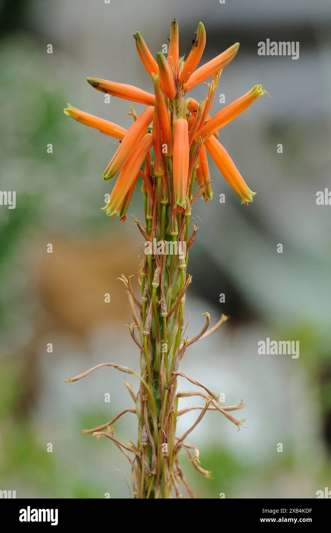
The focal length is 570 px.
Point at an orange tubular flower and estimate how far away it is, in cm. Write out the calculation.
Location: (181, 162)
Endpoints: (181, 118), (181, 207)
Size in pixels = 207 - 118 = 89 px
True size ≈ 3.4 cm
Distance = focal length * true size / size in pixels = 570 * 3.4 / 89 = 21.8 cm
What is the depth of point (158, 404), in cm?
24.9
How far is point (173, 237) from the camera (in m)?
0.23
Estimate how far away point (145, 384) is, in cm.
23.9
